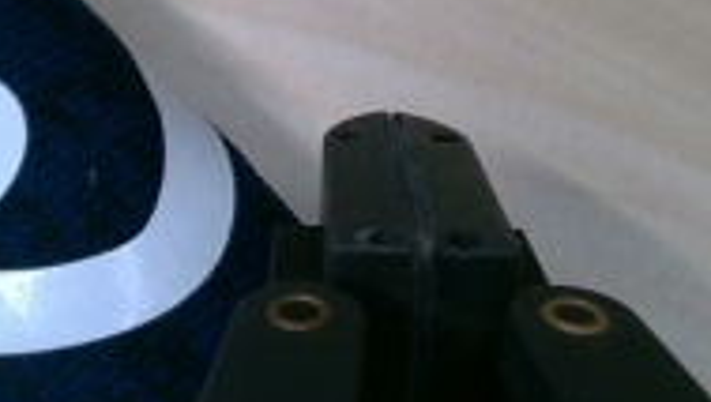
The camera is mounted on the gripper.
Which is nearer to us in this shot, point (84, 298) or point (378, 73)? point (84, 298)
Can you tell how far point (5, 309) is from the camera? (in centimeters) 8.9 cm
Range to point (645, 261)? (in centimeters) 12.3 cm
